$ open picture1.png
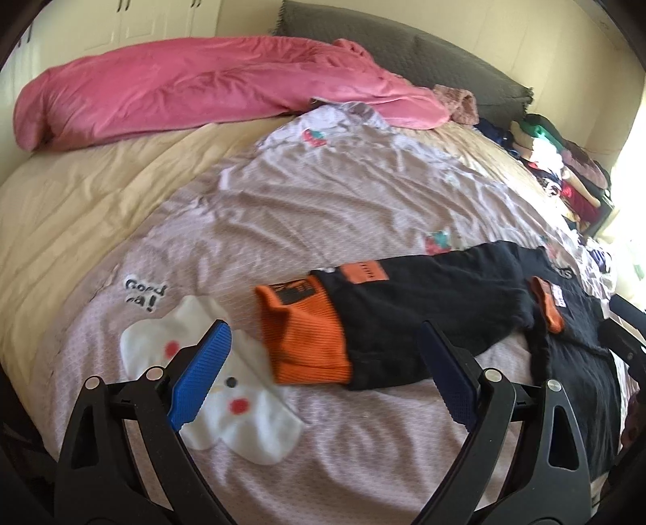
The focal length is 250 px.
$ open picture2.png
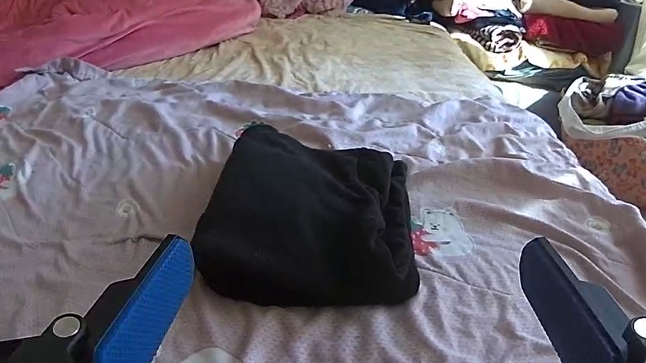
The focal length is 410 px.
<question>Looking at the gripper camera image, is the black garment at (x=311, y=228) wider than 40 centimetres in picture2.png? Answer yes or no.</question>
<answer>No</answer>
